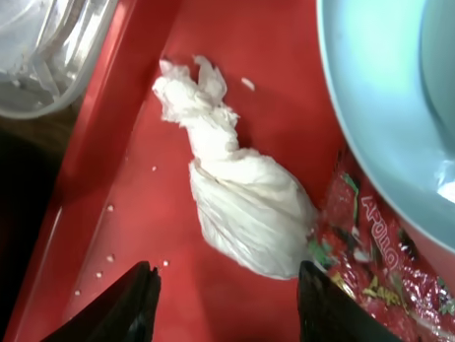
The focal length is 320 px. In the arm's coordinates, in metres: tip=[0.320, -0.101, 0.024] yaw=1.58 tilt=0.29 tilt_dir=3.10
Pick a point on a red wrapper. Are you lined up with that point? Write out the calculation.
Red wrapper: at (375, 268)
Spot straight below the gripper: (224, 254)
Error right in the image ≈ 0.054 m
Error up in the image ≈ -0.006 m
Image right, in the arm's axes = (cos(yaw), sin(yaw)) = (cos(1.58), sin(1.58)) = (-0.009, 1.000)
Image up, in the arm's axes = (-sin(yaw), cos(yaw)) = (-1.000, -0.009)
Move = error right · image right + error up · image up = 0.054 · (-0.009, 1.000) + (-0.006) · (-1.000, -0.009) = (0.006, 0.054) m
New position = tip + move = (0.320, -0.101) + (0.006, 0.054) = (0.326, -0.047) m
Distance to move = √(0.006² + 0.054²) = 0.054 m
Lined up (within 0.02 m)? 0.054 ≥ 0.02, so no
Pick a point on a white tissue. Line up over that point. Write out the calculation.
White tissue: at (237, 209)
Spot straight below the gripper: (224, 254)
Error right in the image ≈ 0.004 m
Error up in the image ≈ 0.017 m
Image right, in the arm's axes = (cos(yaw), sin(yaw)) = (cos(1.58), sin(1.58)) = (-0.009, 1.000)
Image up, in the arm's axes = (-sin(yaw), cos(yaw)) = (-1.000, -0.009)
Move = error right · image right + error up · image up = 0.004 · (-0.009, 1.000) + 0.017 · (-1.000, -0.009) = (-0.017, 0.004) m
New position = tip + move = (0.320, -0.101) + (-0.017, 0.004) = (0.303, -0.097) m
Distance to move = √((-0.017)² + 0.004²) = 0.017 m
Lined up before the move (within 0.02 m)? 0.017 < 0.02, so yes
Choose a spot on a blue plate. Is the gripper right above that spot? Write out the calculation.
Blue plate: at (365, 135)
Spot straight below the gripper: (224, 254)
Error right in the image ≈ 0.048 m
Error up in the image ≈ 0.042 m
Image right, in the arm's axes = (cos(yaw), sin(yaw)) = (cos(1.58), sin(1.58)) = (-0.009, 1.000)
Image up, in the arm's axes = (-sin(yaw), cos(yaw)) = (-1.000, -0.009)
Move = error right · image right + error up · image up = 0.048 · (-0.009, 1.000) + 0.042 · (-1.000, -0.009) = (-0.042, 0.048) m
New position = tip + move = (0.320, -0.101) + (-0.042, 0.048) = (0.278, -0.053) m
Distance to move = √((-0.042)² + 0.048²) = 0.064 m
Lined up (within 0.02 m)? 0.064 ≥ 0.02, so no
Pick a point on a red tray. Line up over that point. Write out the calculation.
Red tray: at (149, 115)
Spot straight below the gripper: (224, 254)
Error right in the image ≈ -0.028 m
Error up in the image ≈ 0.047 m
Image right, in the arm's axes = (cos(yaw), sin(yaw)) = (cos(1.58), sin(1.58)) = (-0.009, 1.000)
Image up, in the arm's axes = (-sin(yaw), cos(yaw)) = (-1.000, -0.009)
Move = error right · image right + error up · image up = -0.028 · (-0.009, 1.000) + 0.047 · (-1.000, -0.009) = (-0.047, -0.028) m
New position = tip + move = (0.320, -0.101) + (-0.047, -0.028) = (0.273, -0.129) m
Distance to move = √((-0.047)² + (-0.028)²) = 0.055 m
Lined up before the move (within 0.02 m)? 0.055 ≥ 0.02, so no
